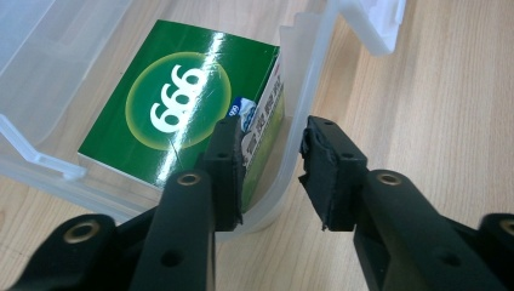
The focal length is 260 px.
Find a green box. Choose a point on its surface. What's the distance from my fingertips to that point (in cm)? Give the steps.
Where the fingertips would meet: at (281, 160), depth ≈ 11.2 cm
Green box: at (199, 67), depth ≈ 12.9 cm
Ahead = object depth - fingertip depth = 12.9 - 11.2 = 1.7 cm
Right of the fingertips ≈ -3.9 cm
Down from the fingertips ≈ -4.5 cm
Total distance = √(ahead² + right² + down²) = √(1.7² + (-3.9)² + (-4.5)²) = 6.2 cm
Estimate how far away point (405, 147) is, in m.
0.184
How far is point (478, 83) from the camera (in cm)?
19.3
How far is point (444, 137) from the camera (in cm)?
18.2
